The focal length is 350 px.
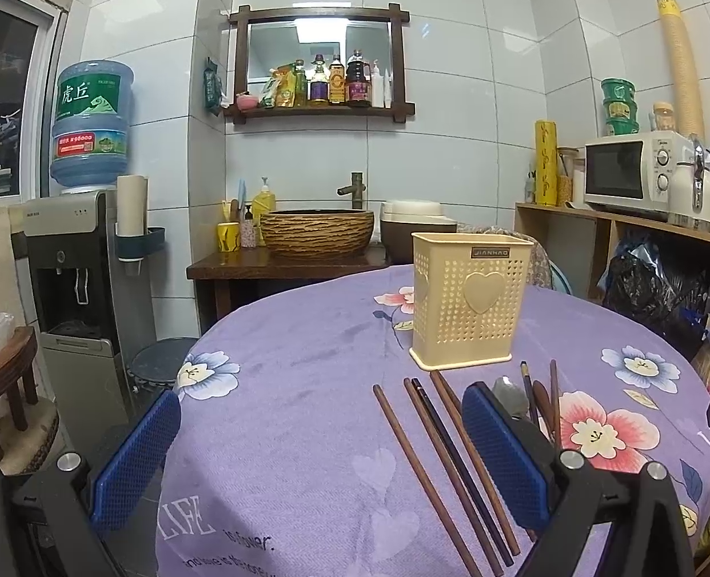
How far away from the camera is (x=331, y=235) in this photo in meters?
1.031

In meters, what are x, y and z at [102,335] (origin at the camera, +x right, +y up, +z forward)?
(-0.711, -0.135, 0.803)

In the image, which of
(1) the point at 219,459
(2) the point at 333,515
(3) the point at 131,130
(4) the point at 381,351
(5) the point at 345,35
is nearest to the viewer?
(2) the point at 333,515

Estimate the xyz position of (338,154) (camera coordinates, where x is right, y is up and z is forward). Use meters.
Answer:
(-0.062, 0.551, 1.371)

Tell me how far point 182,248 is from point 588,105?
5.400 feet

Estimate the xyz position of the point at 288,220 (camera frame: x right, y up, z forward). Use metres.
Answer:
(-0.193, 0.201, 1.013)

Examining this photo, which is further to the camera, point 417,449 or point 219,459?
point 417,449

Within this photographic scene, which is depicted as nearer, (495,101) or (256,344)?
(256,344)

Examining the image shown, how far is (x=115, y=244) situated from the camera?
78.5cm

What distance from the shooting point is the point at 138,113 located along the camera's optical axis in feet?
2.901

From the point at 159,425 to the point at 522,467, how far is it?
0.323 ft

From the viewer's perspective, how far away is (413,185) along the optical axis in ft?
4.682

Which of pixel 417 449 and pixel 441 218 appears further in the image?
pixel 441 218

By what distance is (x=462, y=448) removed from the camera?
27.2 cm

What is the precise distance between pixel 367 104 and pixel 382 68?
242mm

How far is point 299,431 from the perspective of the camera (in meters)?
0.292

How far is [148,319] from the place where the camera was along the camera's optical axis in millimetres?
1028

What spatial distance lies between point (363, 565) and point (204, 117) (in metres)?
1.281

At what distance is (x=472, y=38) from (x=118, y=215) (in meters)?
1.614

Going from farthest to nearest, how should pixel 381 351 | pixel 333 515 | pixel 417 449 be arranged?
pixel 381 351
pixel 417 449
pixel 333 515

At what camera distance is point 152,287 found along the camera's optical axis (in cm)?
104.3

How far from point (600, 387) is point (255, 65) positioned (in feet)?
5.181

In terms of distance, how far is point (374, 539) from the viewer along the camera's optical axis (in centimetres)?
18.3
